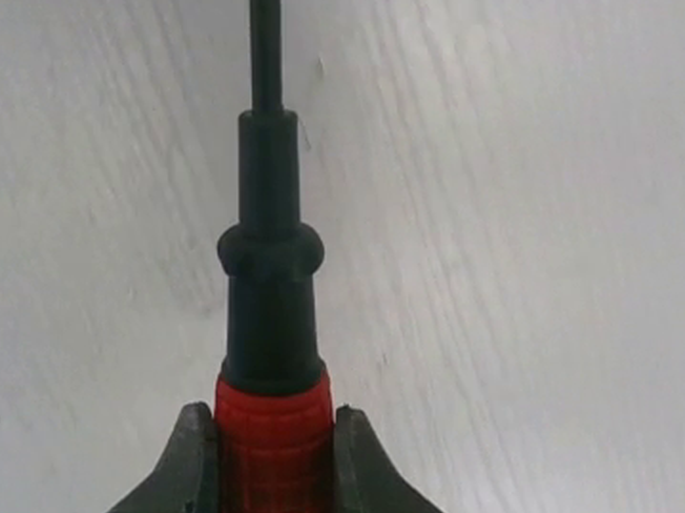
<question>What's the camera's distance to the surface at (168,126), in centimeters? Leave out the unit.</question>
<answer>19</answer>
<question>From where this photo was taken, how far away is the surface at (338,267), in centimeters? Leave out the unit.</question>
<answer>20</answer>
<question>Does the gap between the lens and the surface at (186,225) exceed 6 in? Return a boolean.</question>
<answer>true</answer>
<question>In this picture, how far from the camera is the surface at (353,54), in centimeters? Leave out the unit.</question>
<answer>19</answer>
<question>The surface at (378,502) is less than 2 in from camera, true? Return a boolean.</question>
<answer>false</answer>
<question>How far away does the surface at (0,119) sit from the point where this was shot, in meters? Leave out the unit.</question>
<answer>0.18</answer>
